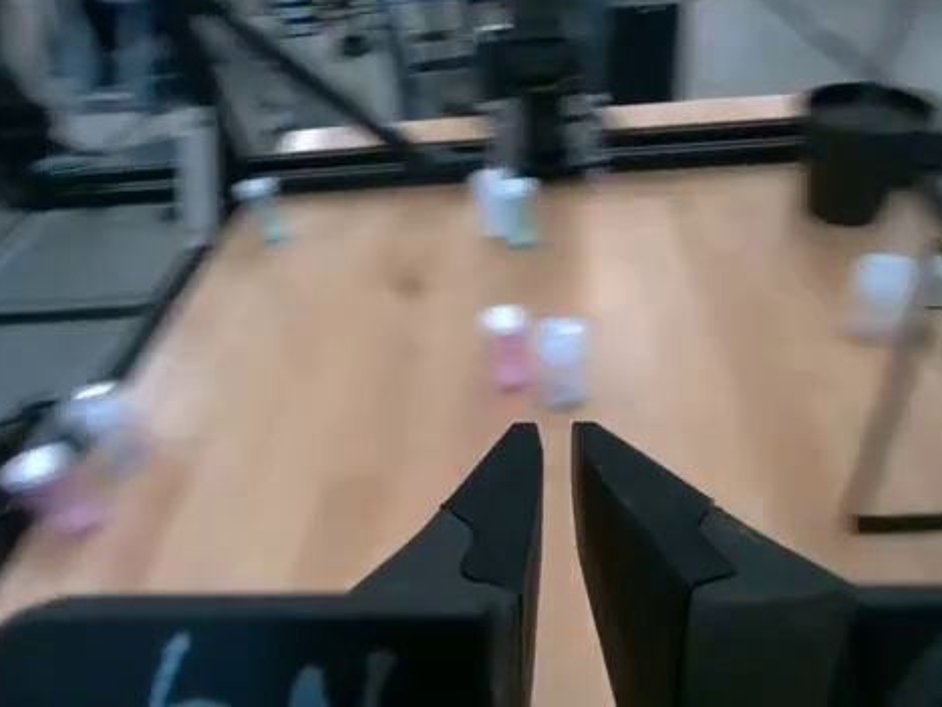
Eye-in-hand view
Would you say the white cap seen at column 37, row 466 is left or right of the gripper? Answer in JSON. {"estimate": "left"}
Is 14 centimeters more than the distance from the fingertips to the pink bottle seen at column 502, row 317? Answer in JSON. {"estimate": false}
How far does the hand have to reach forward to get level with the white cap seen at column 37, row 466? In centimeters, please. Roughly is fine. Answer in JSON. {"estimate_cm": 23}
